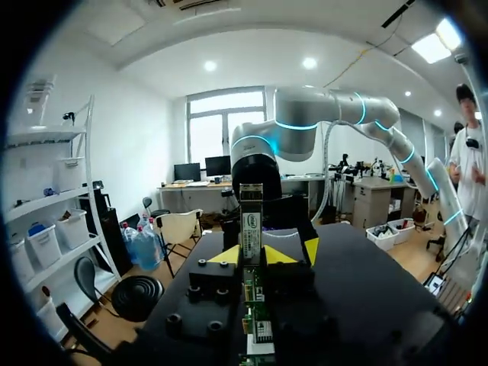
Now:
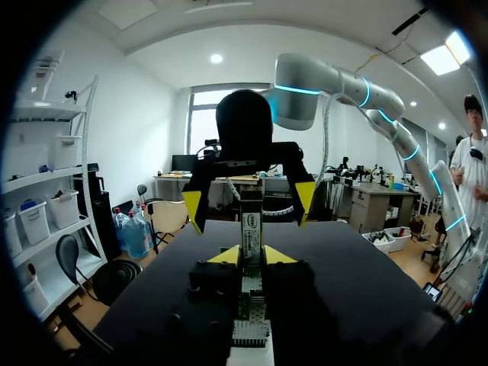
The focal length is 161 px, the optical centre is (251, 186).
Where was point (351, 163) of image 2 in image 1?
[350, 160]
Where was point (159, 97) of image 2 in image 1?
[156, 109]
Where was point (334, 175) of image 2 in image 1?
[335, 173]
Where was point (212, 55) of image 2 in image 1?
[205, 63]
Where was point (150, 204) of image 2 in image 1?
[159, 218]
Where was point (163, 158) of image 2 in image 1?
[165, 169]
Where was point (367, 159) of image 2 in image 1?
[366, 154]
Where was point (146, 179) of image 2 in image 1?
[150, 191]
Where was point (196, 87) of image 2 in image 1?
[191, 95]
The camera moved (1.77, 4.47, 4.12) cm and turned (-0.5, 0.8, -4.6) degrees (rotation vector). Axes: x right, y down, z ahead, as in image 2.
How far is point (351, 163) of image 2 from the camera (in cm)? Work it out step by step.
Same point in image 1: (350, 160)
Lens distortion: too large to triangulate
Estimated depth ≈ 267.9 cm
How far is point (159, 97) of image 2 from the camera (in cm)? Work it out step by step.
Same point in image 1: (156, 109)
Lens distortion: too large to triangulate
Estimated depth ≈ 228.0 cm
